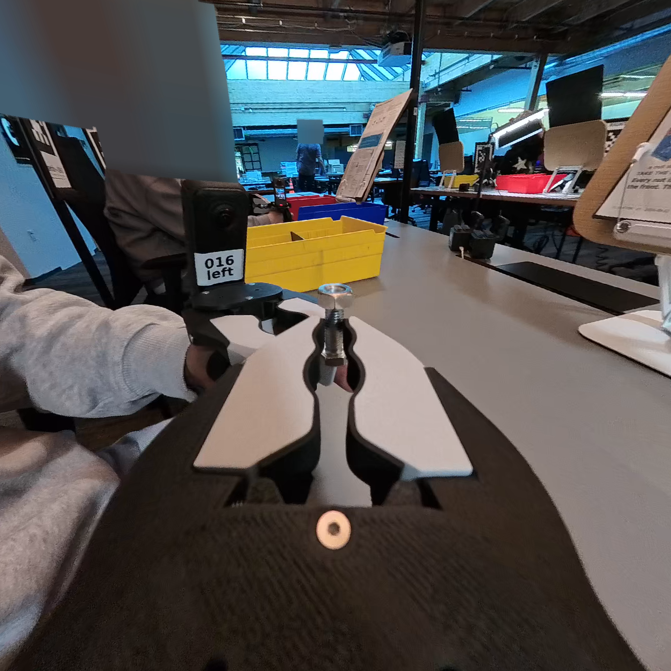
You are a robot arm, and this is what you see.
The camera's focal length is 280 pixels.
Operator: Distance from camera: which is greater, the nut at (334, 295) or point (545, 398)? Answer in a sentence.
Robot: That's point (545, 398).
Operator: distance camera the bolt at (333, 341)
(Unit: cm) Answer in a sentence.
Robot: I'd estimate 14.5 centimetres.
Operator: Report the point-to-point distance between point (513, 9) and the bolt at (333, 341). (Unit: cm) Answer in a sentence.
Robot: It comes to 815.9 centimetres.
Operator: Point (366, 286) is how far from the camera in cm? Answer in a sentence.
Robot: It's 57.9 centimetres away.
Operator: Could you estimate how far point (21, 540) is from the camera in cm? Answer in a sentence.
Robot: I'd estimate 17.2 centimetres.
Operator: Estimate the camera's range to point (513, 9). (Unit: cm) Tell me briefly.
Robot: 497.8 centimetres, roughly.
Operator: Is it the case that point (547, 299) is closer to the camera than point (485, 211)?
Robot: yes
